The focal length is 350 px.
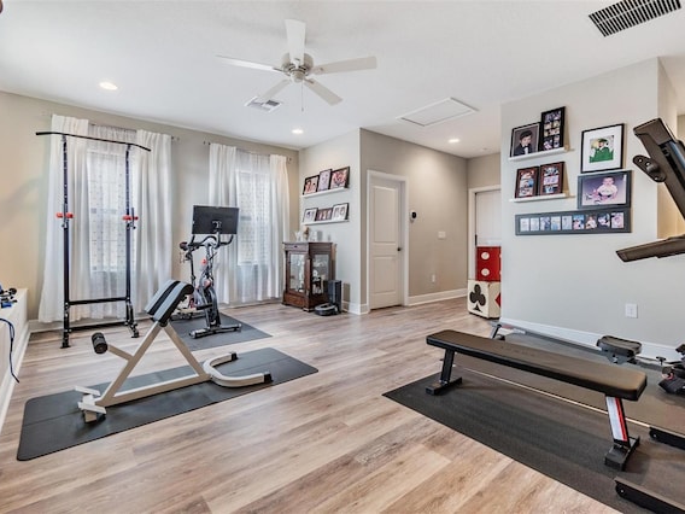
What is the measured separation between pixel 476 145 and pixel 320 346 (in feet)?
14.2

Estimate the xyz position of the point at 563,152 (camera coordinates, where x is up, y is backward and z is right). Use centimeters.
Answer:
(106, -368, 224)

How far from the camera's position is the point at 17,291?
140 inches

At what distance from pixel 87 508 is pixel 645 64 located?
16.2 feet

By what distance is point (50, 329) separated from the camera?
12.8 ft

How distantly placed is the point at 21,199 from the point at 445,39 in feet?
15.1

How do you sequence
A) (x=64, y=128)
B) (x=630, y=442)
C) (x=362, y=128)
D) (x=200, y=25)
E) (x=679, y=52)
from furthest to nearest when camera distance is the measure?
(x=362, y=128) → (x=64, y=128) → (x=679, y=52) → (x=200, y=25) → (x=630, y=442)

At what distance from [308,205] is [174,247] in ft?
7.44

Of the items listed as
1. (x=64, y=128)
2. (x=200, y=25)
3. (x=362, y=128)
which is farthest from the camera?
(x=362, y=128)

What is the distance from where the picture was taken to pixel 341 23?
102 inches

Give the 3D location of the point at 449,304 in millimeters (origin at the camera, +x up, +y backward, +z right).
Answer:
(-770, -5770, 1716)

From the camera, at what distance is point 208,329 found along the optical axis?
12.5 feet

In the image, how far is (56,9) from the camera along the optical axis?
2.35 metres

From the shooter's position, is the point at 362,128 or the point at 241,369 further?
the point at 362,128

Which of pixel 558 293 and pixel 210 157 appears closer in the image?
pixel 558 293

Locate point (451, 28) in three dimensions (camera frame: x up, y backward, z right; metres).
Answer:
(1.72, -2.68, 0.82)

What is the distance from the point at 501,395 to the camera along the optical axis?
241 cm

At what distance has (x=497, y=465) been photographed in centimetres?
167

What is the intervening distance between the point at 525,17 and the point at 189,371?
3.64 m

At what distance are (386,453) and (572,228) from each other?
3092 mm

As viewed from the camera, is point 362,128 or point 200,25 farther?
point 362,128

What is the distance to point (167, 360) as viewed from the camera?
2985mm

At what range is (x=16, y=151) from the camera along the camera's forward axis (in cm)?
371
